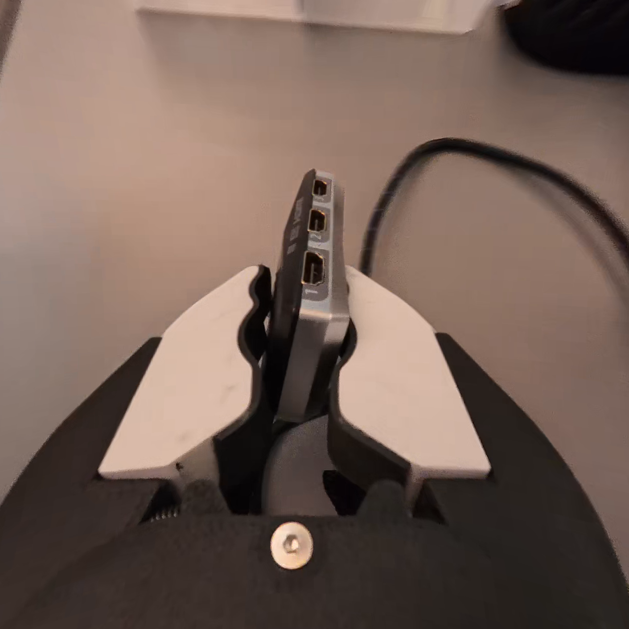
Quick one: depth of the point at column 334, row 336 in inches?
about 3.4 inches

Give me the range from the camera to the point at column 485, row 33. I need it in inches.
about 10.6 inches

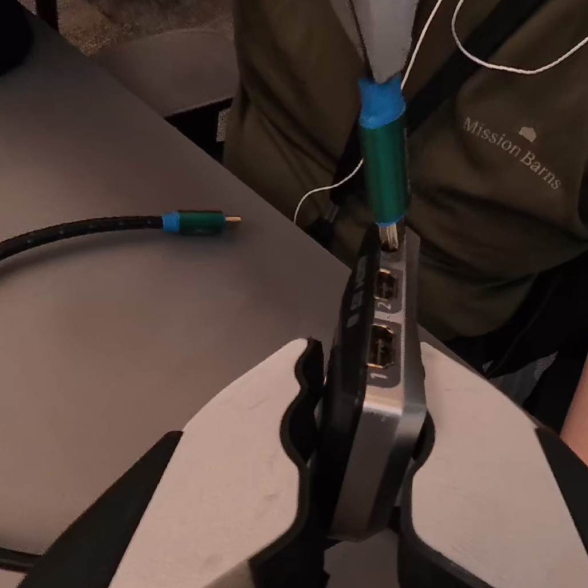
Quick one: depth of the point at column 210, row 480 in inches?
about 3.2 inches

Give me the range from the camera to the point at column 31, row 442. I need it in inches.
about 8.2 inches

